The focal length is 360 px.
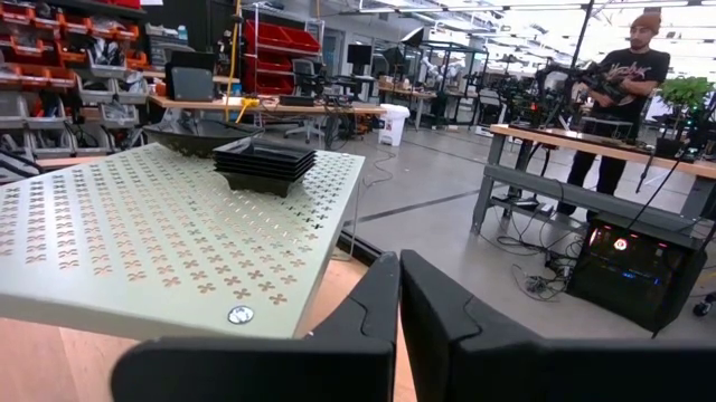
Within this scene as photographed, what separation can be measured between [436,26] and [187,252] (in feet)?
17.391

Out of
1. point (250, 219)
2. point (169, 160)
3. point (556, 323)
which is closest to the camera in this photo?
point (250, 219)

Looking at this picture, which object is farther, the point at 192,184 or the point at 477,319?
the point at 192,184

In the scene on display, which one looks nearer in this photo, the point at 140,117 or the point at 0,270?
the point at 0,270

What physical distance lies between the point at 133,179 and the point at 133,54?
6.846 ft

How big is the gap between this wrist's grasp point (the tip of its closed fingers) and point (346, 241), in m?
0.409

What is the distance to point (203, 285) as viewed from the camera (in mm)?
153

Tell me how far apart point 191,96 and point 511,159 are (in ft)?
7.688

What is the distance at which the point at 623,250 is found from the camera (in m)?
2.013

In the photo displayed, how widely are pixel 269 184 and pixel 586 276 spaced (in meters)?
2.413

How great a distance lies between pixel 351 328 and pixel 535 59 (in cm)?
544.3

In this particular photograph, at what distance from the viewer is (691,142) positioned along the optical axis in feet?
6.119

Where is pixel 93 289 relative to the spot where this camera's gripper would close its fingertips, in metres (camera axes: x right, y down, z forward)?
(-0.117, 0.016, 0.035)

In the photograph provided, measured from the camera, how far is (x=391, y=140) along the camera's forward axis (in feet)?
15.391

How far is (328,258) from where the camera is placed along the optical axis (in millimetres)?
203

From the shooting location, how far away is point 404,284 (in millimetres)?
87

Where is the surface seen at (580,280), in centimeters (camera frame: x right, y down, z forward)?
(134.5, 47.2, 218.4)

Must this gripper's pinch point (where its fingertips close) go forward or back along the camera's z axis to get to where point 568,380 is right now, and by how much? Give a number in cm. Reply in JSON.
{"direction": "back", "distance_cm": 7.5}

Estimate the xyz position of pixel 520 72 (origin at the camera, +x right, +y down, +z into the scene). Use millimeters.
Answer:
(2078, -1683, 4614)

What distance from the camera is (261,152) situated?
11.47 inches

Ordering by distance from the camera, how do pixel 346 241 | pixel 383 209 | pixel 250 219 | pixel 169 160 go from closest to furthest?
1. pixel 250 219
2. pixel 169 160
3. pixel 346 241
4. pixel 383 209

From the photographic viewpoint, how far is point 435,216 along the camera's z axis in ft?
9.713

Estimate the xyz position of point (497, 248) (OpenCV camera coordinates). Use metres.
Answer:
(0.996, 0.326, 2.598)

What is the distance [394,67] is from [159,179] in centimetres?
494.6

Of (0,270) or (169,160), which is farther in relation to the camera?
(169,160)

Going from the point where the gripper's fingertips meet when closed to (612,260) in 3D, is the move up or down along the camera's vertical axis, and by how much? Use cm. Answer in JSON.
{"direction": "down", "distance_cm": 31.2}

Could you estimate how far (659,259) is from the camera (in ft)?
6.250
